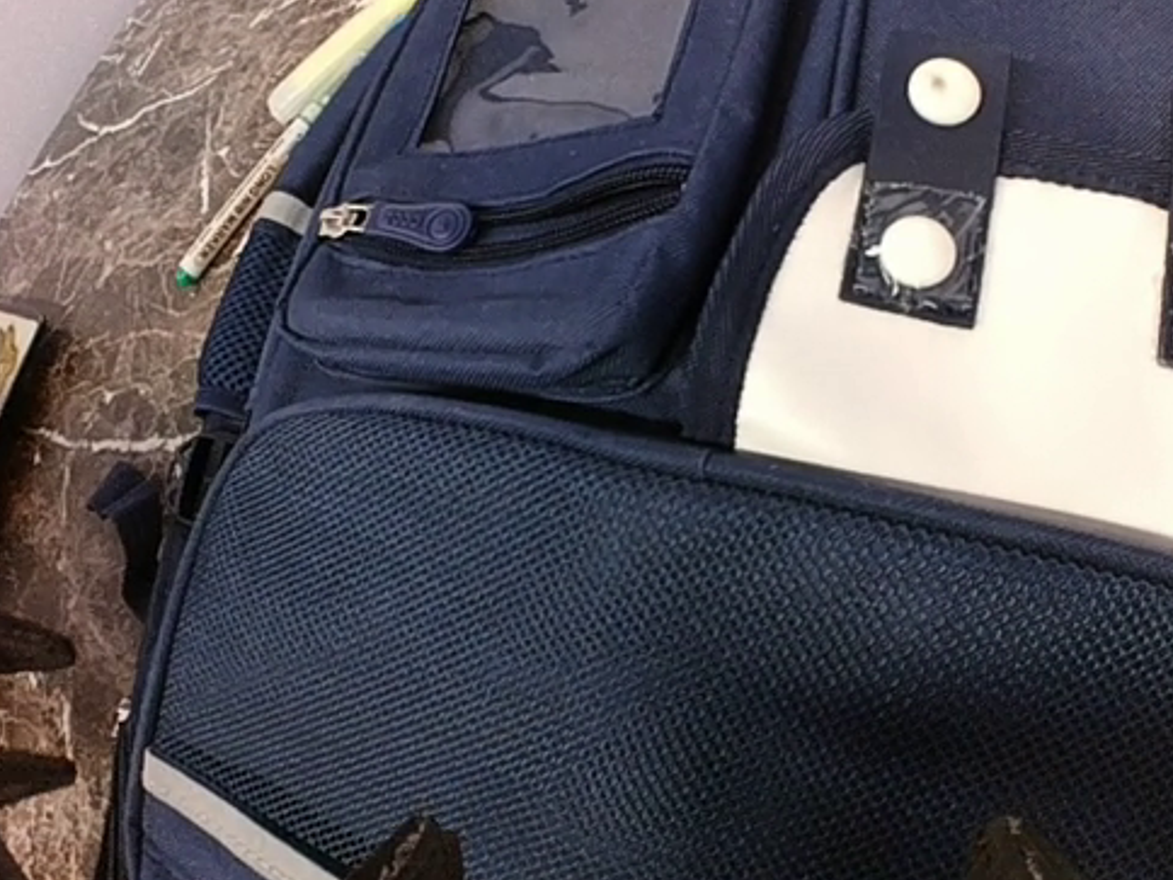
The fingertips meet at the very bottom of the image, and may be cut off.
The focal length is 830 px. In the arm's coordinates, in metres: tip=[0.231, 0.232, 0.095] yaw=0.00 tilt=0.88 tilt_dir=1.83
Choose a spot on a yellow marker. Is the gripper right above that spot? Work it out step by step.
Yellow marker: pixel (323, 71)
Spot straight below the gripper: (770, 845)
Offset right in the image: about -0.216 m
Offset up in the image: about 0.303 m
Image right, in the arm's axes = (cos(yaw), sin(yaw)) = (cos(0.00), sin(0.00)) = (1.000, 0.000)
Image up, in the arm's axes = (-sin(yaw), cos(yaw)) = (0.000, 1.000)
Move = offset right * image right + offset up * image up = -0.216 * (1.000, 0.000) + 0.303 * (0.000, 1.000) = (-0.216, 0.303) m
New position = tip + move = (0.231, 0.232) + (-0.216, 0.303) = (0.015, 0.535) m
Length of the move = sqrt((-0.216)^2 + 0.303^2) = 0.372 m
Lined up (within 0.02 m)? 0.372 >= 0.02, so no
